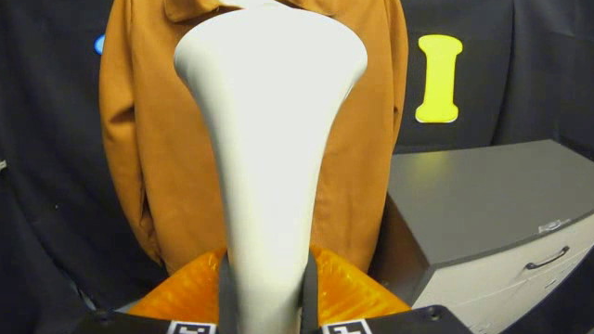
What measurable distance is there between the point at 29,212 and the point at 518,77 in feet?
6.24

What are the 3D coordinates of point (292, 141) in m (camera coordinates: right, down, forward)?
(-0.002, -0.011, 0.117)

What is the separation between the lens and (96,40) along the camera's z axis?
1.983ft

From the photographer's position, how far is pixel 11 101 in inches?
24.34

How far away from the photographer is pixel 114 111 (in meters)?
0.35

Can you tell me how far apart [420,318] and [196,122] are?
14.24 inches

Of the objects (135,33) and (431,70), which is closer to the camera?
(135,33)

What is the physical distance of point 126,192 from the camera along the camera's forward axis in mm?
407

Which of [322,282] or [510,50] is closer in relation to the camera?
[322,282]

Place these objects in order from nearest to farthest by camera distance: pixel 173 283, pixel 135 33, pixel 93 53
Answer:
pixel 173 283 → pixel 135 33 → pixel 93 53

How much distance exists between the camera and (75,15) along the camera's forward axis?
55.6cm

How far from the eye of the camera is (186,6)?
0.30 meters

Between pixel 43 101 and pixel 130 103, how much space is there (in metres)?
0.60

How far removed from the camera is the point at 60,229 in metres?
0.88

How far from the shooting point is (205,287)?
0.11 metres

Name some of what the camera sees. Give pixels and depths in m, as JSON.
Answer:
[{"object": "brown jacket", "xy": [152, 144], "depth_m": 0.372}, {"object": "white garment steamer", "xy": [268, 144], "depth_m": 0.114}, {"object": "grey drawer cabinet", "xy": [486, 199], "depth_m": 0.384}]

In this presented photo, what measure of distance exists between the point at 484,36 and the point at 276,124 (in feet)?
3.44

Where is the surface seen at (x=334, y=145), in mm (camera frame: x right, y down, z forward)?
(51, -33, 406)
